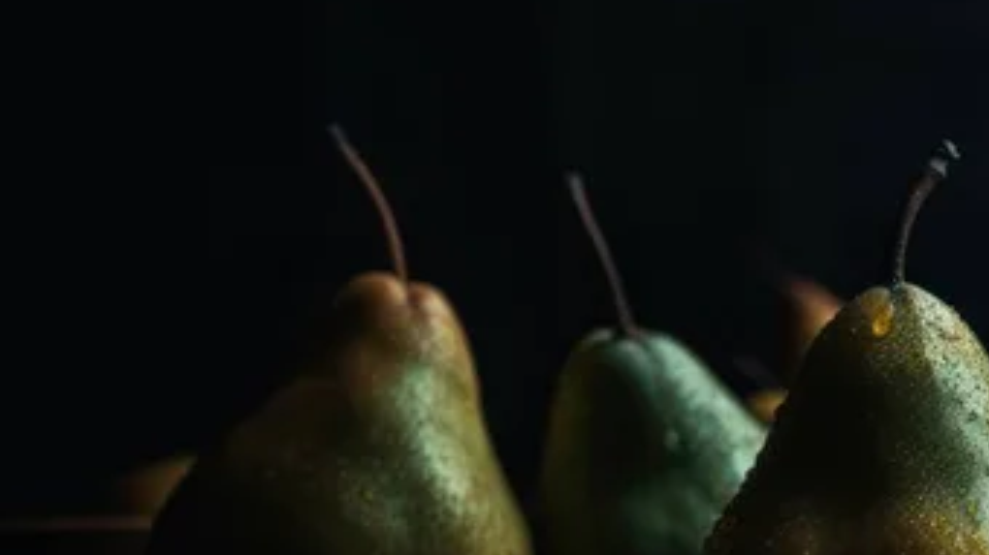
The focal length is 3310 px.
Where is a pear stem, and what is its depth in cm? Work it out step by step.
Pixel: (603, 254)
Endpoints: (571, 172), (635, 335)
Size in pixels = √((635 - 571)² + (335 - 172)²) = 175 px
True size ≈ 3.9 cm
Depth = focal length × true size / size in pixels = 3310 × 3.9 / 175 = 73.8 cm
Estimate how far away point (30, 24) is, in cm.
108.2
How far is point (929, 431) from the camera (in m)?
0.614
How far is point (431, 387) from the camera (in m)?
0.698
